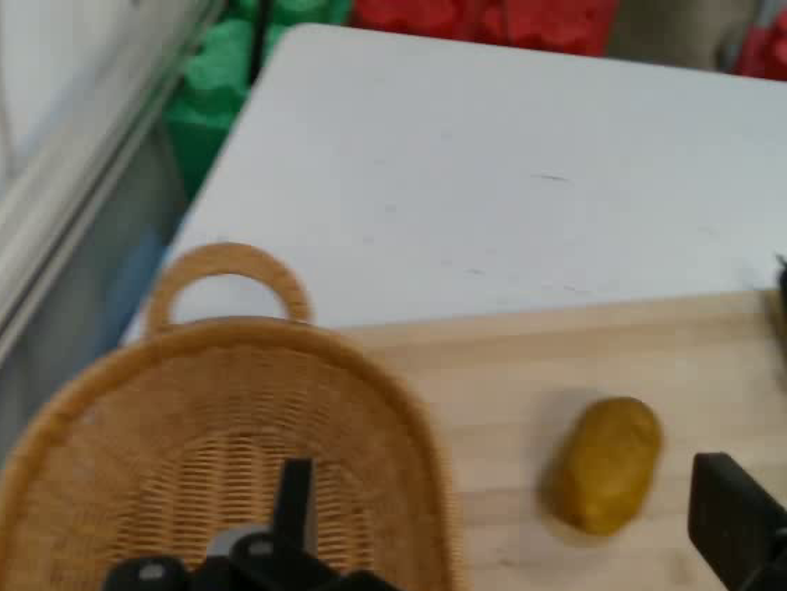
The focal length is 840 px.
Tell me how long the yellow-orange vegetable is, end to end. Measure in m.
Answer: 0.089
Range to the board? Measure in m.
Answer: 0.594
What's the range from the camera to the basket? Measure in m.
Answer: 0.571
